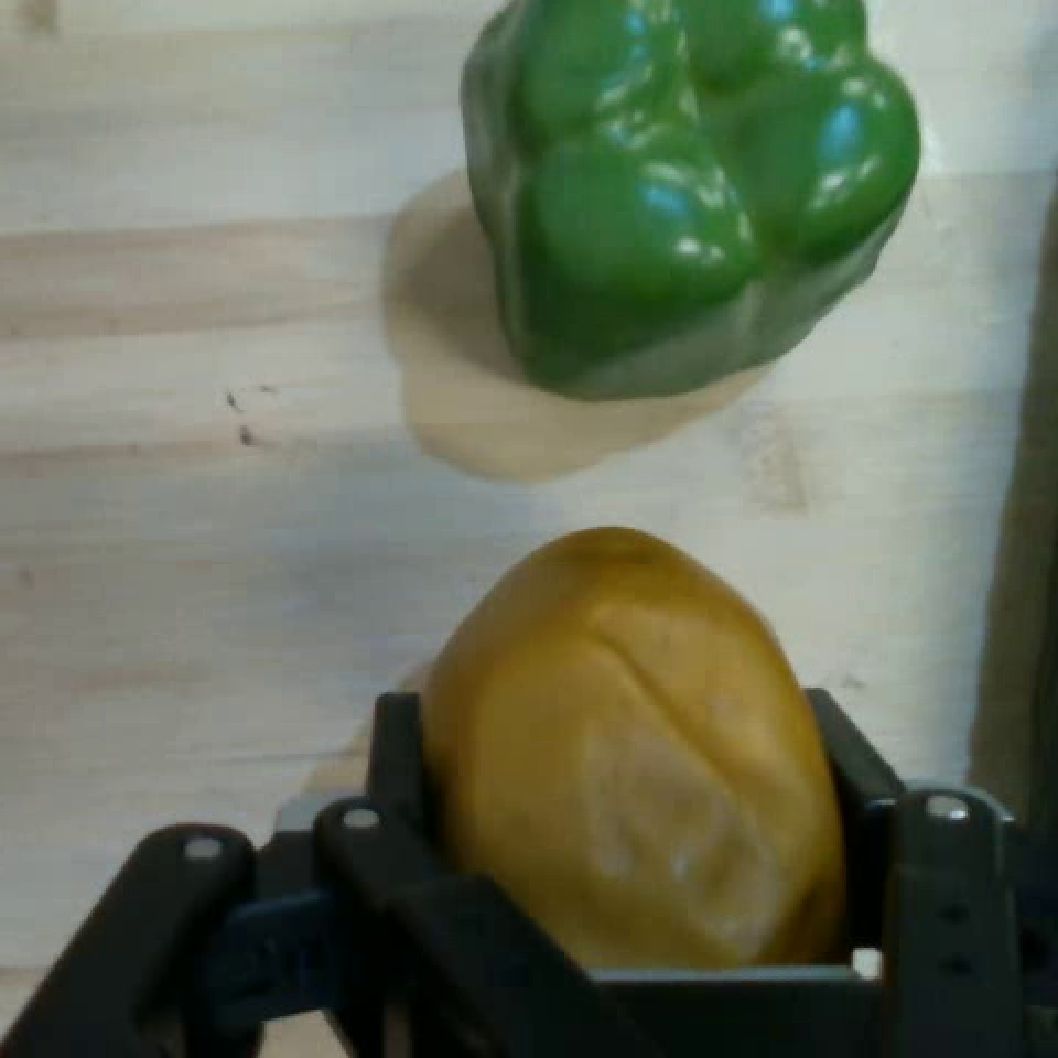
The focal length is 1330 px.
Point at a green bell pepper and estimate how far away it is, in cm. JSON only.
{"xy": [693, 166], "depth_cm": 19.0}
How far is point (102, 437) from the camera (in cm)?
25.1
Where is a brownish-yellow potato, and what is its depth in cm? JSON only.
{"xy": [629, 765], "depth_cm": 14.7}
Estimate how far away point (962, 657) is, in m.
0.237
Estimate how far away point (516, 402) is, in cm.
25.3
